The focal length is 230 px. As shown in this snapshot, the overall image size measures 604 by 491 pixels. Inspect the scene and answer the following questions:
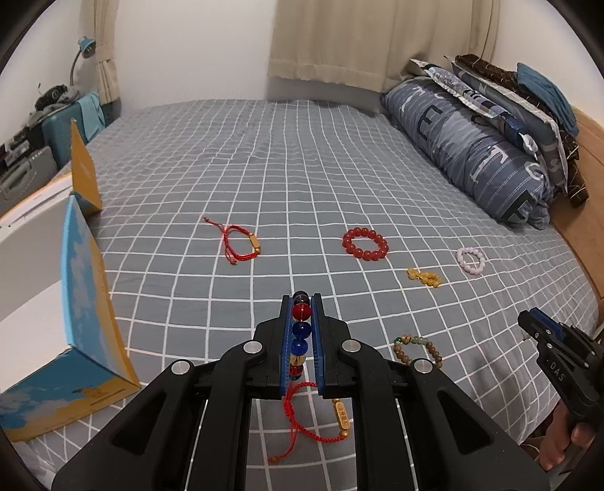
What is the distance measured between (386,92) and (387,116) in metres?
0.14

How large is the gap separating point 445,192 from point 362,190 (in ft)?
0.98

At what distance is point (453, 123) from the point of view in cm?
59.1

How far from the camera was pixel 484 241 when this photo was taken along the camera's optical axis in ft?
1.31

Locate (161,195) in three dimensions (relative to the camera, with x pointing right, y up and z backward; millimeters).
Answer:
(-292, 111, -416)

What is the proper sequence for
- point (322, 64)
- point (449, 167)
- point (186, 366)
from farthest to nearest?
point (322, 64), point (449, 167), point (186, 366)

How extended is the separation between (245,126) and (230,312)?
759mm

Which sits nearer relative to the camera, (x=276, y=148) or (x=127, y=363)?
(x=127, y=363)

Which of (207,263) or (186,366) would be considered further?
(207,263)

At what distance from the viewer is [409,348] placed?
23.5 centimetres

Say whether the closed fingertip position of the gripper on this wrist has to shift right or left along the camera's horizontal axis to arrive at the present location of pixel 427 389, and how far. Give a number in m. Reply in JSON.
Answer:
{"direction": "right", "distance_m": 0.037}

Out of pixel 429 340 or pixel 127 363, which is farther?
pixel 429 340

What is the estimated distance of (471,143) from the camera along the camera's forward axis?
526mm

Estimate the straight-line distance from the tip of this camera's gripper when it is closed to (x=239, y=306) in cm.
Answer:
14.7

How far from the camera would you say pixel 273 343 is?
0.258ft

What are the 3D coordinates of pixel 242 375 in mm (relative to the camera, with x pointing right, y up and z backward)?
(-17, -38, -60)

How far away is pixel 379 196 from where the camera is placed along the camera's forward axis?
19.68 inches

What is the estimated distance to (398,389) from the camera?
0.195 feet

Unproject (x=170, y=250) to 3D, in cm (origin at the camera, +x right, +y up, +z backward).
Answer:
(-19.1, -0.5, -30.3)

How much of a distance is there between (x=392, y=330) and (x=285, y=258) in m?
0.17

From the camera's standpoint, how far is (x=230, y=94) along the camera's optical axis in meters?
0.92

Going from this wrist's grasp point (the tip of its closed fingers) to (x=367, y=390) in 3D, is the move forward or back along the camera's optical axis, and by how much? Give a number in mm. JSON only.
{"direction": "back", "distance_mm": 77}

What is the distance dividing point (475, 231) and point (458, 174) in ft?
1.00

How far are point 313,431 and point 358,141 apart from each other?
34.09 inches

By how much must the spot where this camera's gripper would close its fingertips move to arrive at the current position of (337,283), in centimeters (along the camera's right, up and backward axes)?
(4.8, -1.1, -16.5)

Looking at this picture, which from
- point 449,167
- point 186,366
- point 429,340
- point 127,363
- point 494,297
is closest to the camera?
point 186,366

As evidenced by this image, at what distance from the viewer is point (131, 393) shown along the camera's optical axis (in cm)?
15.4
